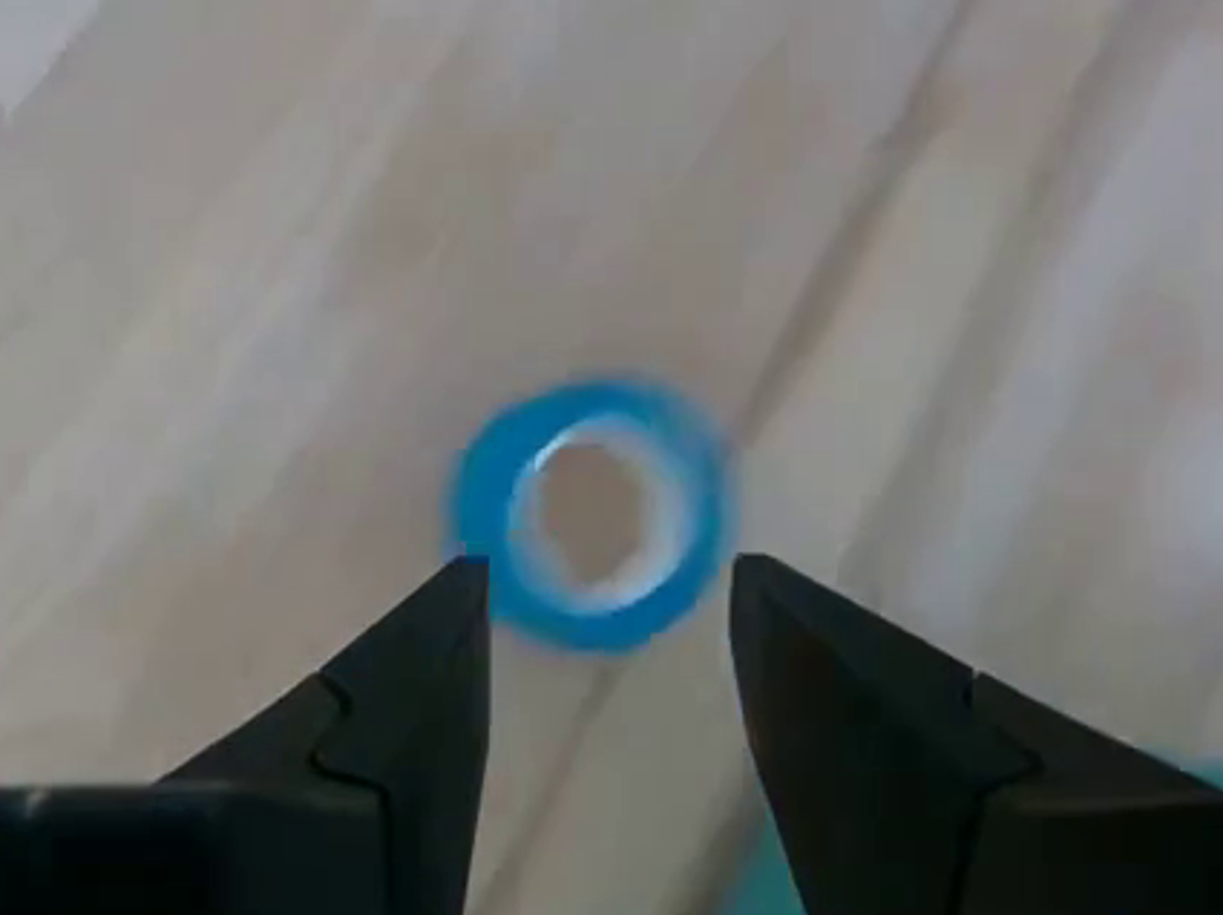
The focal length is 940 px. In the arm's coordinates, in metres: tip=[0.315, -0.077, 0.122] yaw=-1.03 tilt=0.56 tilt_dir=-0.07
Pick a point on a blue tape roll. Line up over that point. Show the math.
Blue tape roll: pixel (591, 516)
Spot straight below the gripper: (389, 552)
Offset right in the image: about 0.045 m
Offset up in the image: about 0.008 m
Image right, in the arm's axes = (cos(yaw), sin(yaw)) = (cos(-1.03), sin(-1.03)) = (0.515, -0.857)
Image up, in the arm's axes = (-sin(yaw), cos(yaw)) = (0.857, 0.515)
Move = offset right * image right + offset up * image up = 0.045 * (0.515, -0.857) + 0.008 * (0.857, 0.515) = (0.030, -0.034) m
New position = tip + move = (0.315, -0.077) + (0.030, -0.034) = (0.345, -0.111) m
Length of the move = sqrt(0.030^2 + (-0.034)^2) = 0.045 m
Lined up to begin with (within 0.02 m)? 0.045 >= 0.02, so no
